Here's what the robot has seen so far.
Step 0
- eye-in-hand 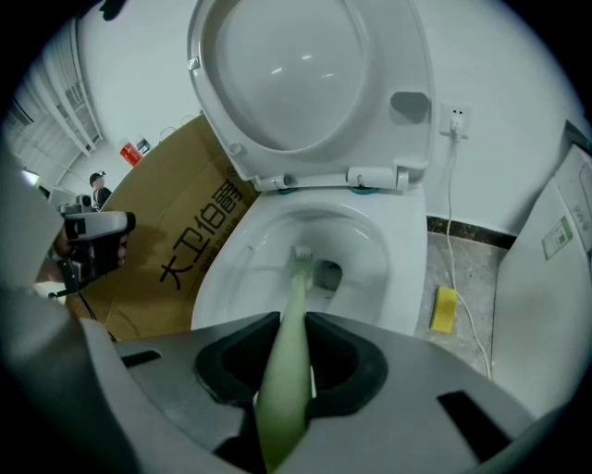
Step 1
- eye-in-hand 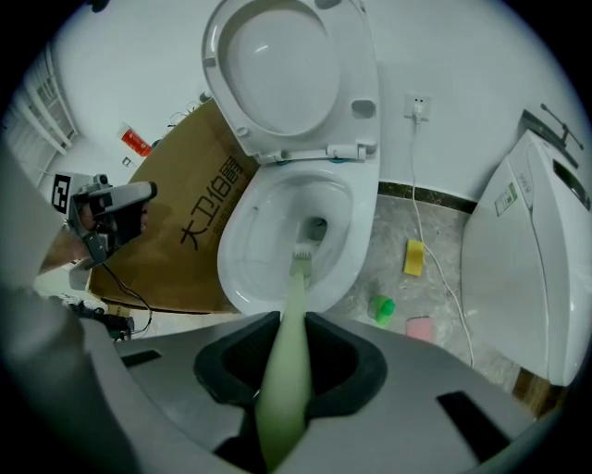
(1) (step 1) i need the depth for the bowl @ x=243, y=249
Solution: In camera coordinates, the bowl @ x=243, y=249 has a depth of 38.1 cm.
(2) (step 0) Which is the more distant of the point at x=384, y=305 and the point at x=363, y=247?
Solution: For the point at x=384, y=305 versus the point at x=363, y=247, the deeper object is the point at x=363, y=247.
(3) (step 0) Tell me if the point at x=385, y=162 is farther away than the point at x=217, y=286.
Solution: no
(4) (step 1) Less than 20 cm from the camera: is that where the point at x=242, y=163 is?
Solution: no
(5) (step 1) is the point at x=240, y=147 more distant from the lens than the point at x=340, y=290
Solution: yes
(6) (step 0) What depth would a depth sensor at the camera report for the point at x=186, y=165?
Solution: The distance between the camera and the point at x=186, y=165 comes out to 27.1 cm.
